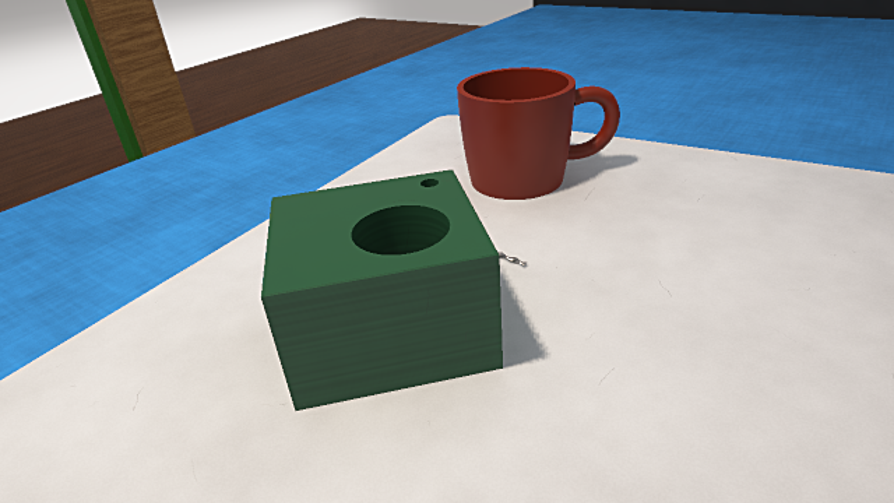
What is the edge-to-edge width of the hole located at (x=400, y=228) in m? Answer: 0.040 m.
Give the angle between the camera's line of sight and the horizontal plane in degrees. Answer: 32 deg.
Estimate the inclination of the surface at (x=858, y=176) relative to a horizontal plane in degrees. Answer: 1 deg.
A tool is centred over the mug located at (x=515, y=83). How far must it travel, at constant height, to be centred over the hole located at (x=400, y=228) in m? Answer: 0.171 m.
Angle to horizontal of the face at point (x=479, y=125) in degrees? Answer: 88 deg.
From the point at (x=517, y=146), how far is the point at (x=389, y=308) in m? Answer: 0.168 m.
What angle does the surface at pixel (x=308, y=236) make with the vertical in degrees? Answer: 90 deg.
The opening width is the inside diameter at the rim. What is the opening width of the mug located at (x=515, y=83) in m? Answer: 0.065 m.
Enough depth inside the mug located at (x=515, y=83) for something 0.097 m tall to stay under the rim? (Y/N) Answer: N.
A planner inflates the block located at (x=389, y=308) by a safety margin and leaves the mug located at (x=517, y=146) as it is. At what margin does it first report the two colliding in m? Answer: 0.075 m.
